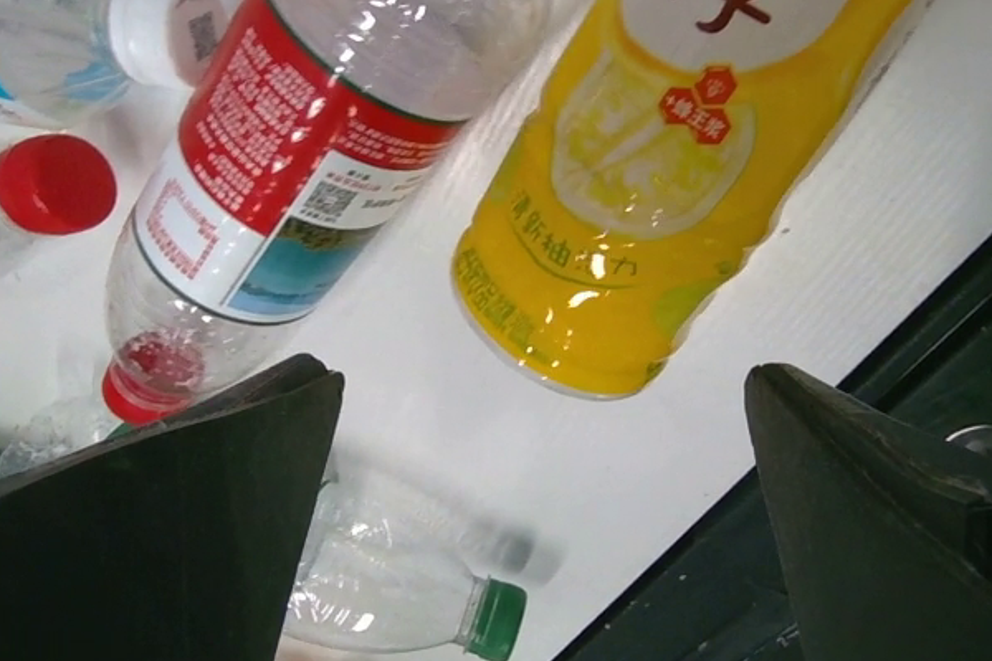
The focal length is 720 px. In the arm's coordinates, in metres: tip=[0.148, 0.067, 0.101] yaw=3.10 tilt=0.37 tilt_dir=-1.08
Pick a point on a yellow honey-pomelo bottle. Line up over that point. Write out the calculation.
Yellow honey-pomelo bottle: at (744, 30)
Going straight down, the gripper lands at: (557, 318)
Offset right in the picture ≈ 0.033 m
Offset up in the picture ≈ 0.064 m
Picture right, in the arm's axes = (cos(yaw), sin(yaw)) = (cos(3.10), sin(3.10)) = (-0.999, 0.042)
Picture up, in the arm's axes = (-sin(yaw), cos(yaw)) = (-0.042, -0.999)
Move = offset right × picture right + offset up × picture up = 0.033 × (-0.999, 0.042) + 0.064 × (-0.042, -0.999) = (-0.036, -0.063) m
New position = tip + move = (0.148, 0.067) + (-0.036, -0.063) = (0.112, 0.004) m
Distance to move = √((-0.036)² + (-0.063)²) = 0.073 m
Lined up before the move (within 0.02 m)? 0.073 ≥ 0.02, so no
